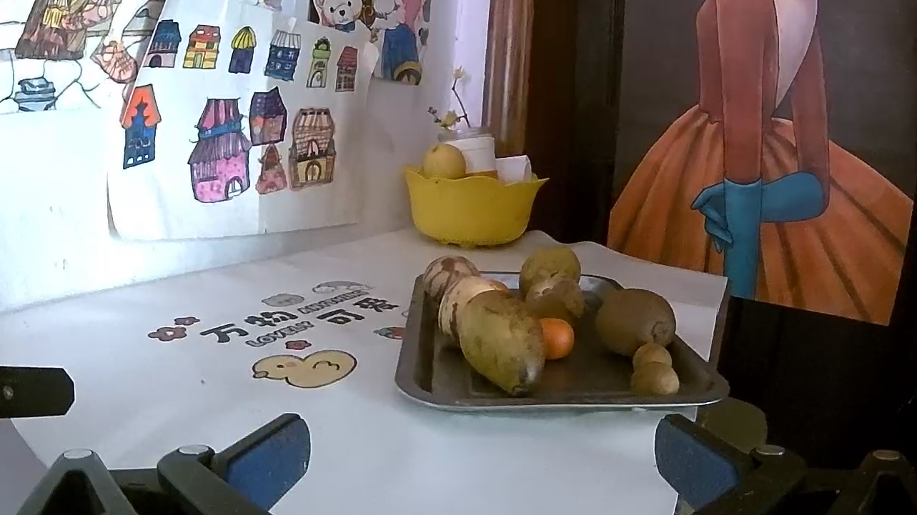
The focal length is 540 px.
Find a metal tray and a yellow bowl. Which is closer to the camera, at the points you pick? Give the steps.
Metal tray: pixel (592, 379), depth ≈ 34.5 cm
Yellow bowl: pixel (469, 212), depth ≈ 70.1 cm
Comparison: 34.5 < 70.1
Closer to the camera: metal tray
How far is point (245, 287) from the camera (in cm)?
48.9
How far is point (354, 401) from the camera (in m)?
0.298
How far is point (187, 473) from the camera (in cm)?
7.4
